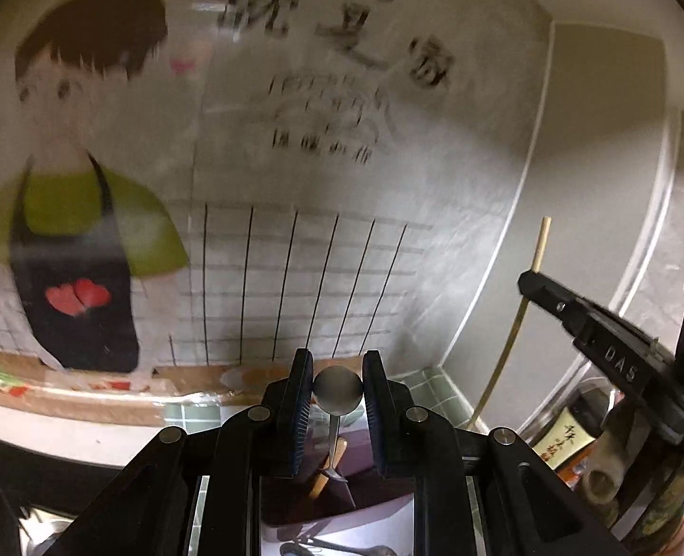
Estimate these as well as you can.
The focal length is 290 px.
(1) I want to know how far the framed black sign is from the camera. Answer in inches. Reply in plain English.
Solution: I can't see the framed black sign here.
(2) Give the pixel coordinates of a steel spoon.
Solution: (337, 389)
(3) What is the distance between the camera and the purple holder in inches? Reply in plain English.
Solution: Looks like 9.0in.
